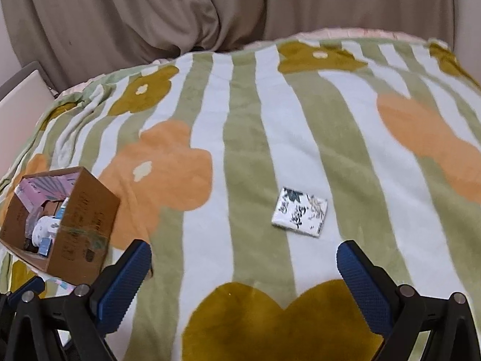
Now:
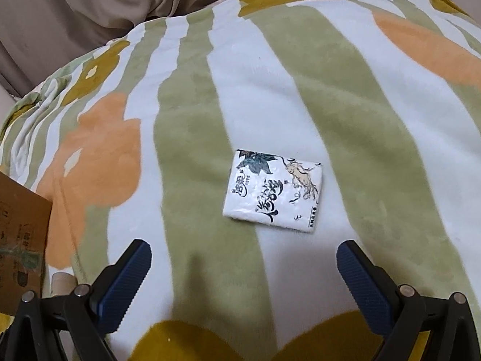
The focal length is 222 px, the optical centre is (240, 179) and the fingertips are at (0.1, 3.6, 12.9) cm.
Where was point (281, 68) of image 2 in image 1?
[311, 137]
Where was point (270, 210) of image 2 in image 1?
[297, 222]
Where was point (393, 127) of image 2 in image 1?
[372, 182]
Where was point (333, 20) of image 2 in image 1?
[349, 103]
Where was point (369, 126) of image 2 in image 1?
[358, 180]
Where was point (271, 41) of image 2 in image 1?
[306, 114]
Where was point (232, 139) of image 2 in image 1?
[278, 179]
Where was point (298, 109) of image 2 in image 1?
[318, 166]
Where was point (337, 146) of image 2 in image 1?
[337, 190]
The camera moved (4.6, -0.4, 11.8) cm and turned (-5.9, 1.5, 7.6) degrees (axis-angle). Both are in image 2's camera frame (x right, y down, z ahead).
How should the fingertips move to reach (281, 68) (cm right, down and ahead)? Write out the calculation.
Same point in image 1: (311, 137)
Lens distortion: too large to triangulate
Depth by eye ≈ 17.8 cm
Right of the camera ≈ 3.7 cm
Down from the camera ≈ -9.9 cm
From the fingertips = (right, down, depth) − fingertips = (3.7, -9.9, 17.8) − (0.1, 3.6, 12.9) = (3.6, -13.5, 4.9) cm
Is that point where the fingertips would close? no
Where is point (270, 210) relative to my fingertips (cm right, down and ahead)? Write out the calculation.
Same point in image 1: (297, 222)
Lens distortion: too large to triangulate
Depth by eye ≈ 13.9 cm
Right of the camera = (x − centre x) × depth ÷ focal length = (270 − 240) × 13.9 ÷ 222 = 1.9 cm
Down from the camera = (y − centre y) × depth ÷ focal length = (210 − 179) × 13.9 ÷ 222 = 1.9 cm
From the fingertips = (right, down, depth) − fingertips = (1.9, 1.9, 13.9) − (0.1, 3.6, 12.9) = (1.8, -1.7, 1.0) cm
Is that point where the fingertips would close? maybe
